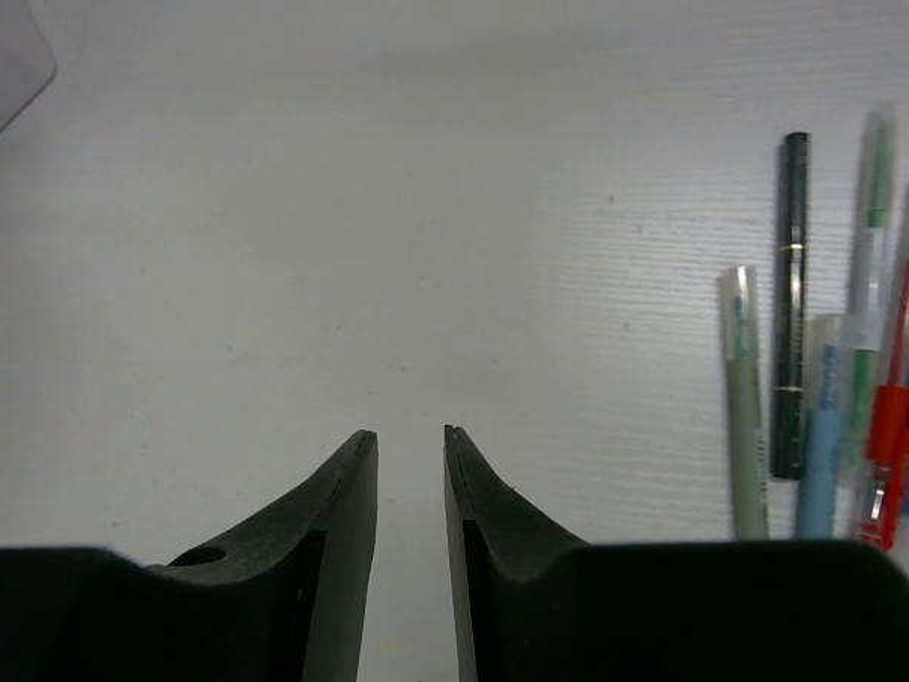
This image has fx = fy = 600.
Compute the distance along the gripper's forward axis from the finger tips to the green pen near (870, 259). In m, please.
About 0.098 m.
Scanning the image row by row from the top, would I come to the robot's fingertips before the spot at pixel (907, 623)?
Yes.
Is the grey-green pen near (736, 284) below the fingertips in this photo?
No.
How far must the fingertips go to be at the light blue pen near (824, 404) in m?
The gap is 0.177 m.
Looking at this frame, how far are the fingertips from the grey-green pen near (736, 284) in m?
My estimate: 0.175 m.
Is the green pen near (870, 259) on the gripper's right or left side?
From what I can see, right.
